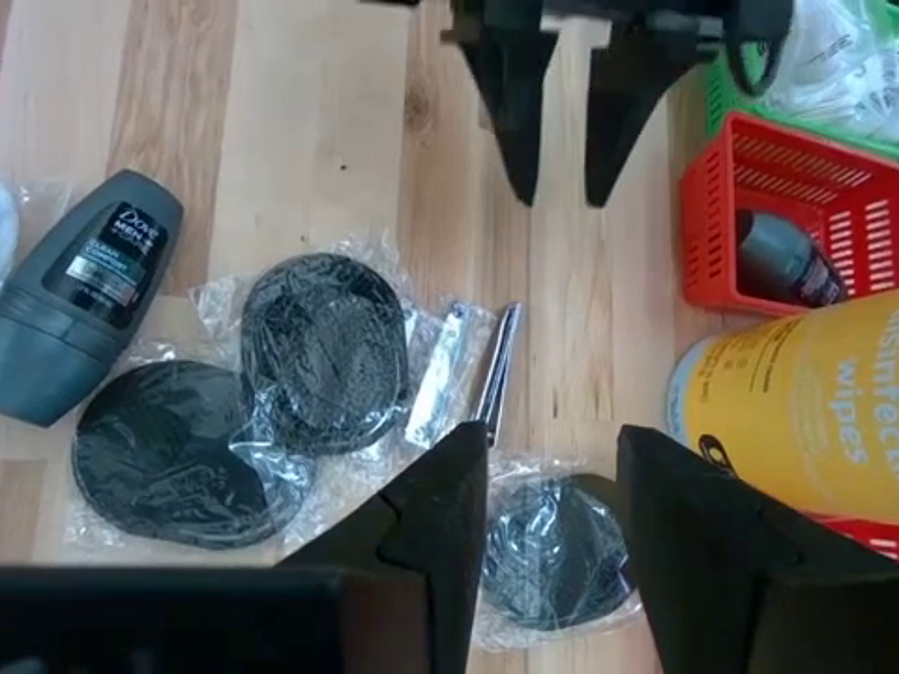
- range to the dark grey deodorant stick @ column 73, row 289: 22.5 cm
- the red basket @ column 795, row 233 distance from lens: 36.7 cm
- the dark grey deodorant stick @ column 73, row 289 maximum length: 10.7 cm
